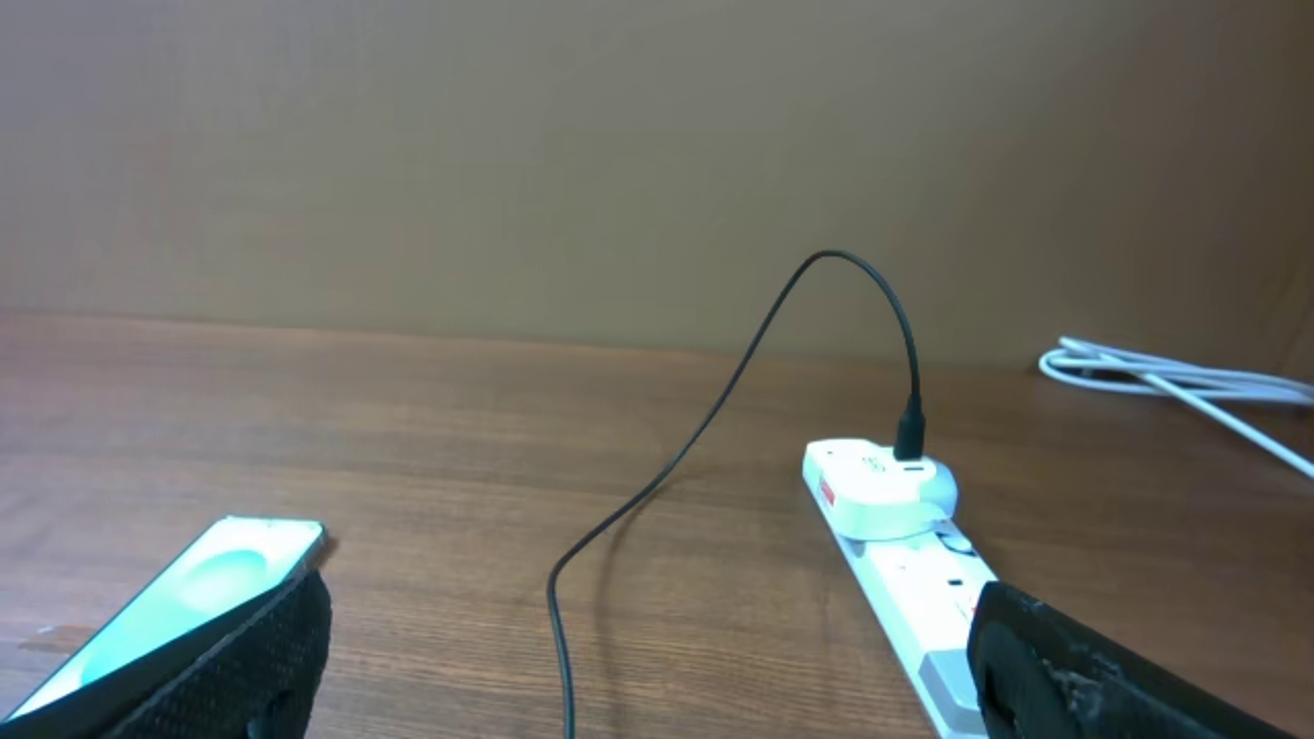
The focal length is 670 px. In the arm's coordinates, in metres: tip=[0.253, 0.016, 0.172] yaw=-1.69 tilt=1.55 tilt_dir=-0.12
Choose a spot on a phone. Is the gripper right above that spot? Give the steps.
Phone: pixel (181, 602)
Where the gripper would land: below the image
Error right in the image: about -0.228 m
Error up in the image: about 0.172 m
Image right, in the arm's axes = (cos(yaw), sin(yaw)) = (cos(-1.69), sin(-1.69)) = (-0.119, -0.993)
Image up, in the arm's axes = (-sin(yaw), cos(yaw)) = (0.993, -0.119)
Move = error right * image right + error up * image up = -0.228 * (-0.119, -0.993) + 0.172 * (0.993, -0.119) = (0.198, 0.206) m
Target = tip + move = (0.253, 0.016) + (0.198, 0.206) = (0.451, 0.222) m
Length of the move = sqrt(0.198^2 + 0.206^2) = 0.286 m
Lined up (within 0.02 m)? 0.286 >= 0.02, so no
